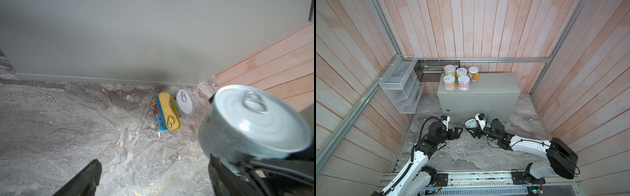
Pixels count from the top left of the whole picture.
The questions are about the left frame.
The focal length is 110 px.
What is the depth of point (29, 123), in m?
0.179
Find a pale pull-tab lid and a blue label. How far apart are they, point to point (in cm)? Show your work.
Pale pull-tab lid: at (184, 102), depth: about 33.2 cm
Blue label: at (165, 112), depth: about 29.2 cm
Gap across the image: about 6.5 cm
Depth gap = 33.2 - 29.2 = 4.0 cm
Straight-line distance = sqrt(gap across the image^2 + depth gap^2) = sqrt(6.5^2 + 4.0^2) = 7.6 cm
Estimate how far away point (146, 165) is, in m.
0.266
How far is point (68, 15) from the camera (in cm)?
12.2
